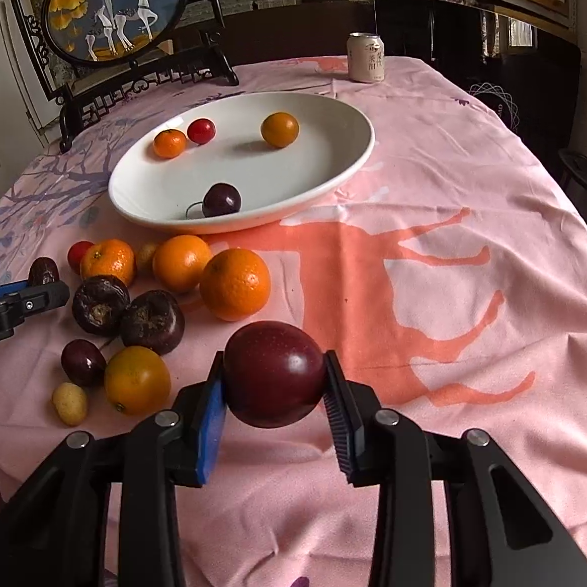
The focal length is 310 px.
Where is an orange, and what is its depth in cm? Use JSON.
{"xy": [236, 281], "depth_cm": 16.0}
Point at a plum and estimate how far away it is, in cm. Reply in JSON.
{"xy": [275, 371], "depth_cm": 9.9}
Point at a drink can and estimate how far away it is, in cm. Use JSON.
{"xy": [364, 47], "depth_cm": 39.0}
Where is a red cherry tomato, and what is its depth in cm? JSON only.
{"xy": [202, 129], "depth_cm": 30.7}
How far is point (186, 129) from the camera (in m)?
0.34
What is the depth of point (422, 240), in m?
0.20
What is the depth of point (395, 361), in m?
0.15
